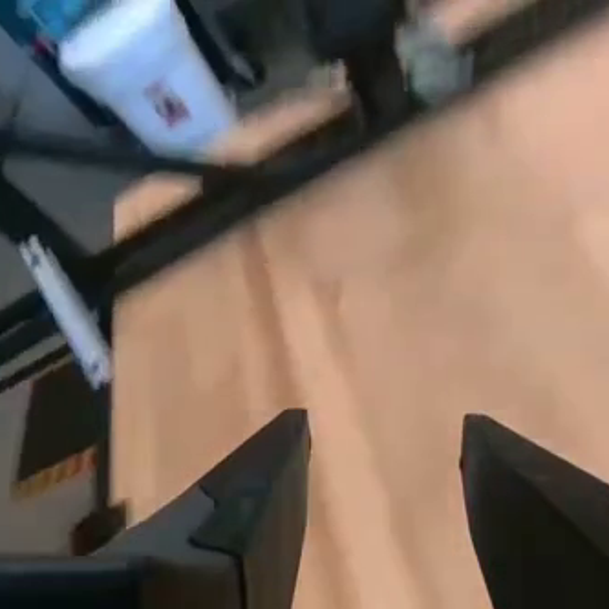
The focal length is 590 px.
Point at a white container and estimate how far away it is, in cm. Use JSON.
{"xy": [130, 55], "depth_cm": 204.1}
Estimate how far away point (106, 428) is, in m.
0.540
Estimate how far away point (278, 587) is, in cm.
7.8
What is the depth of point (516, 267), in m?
0.443
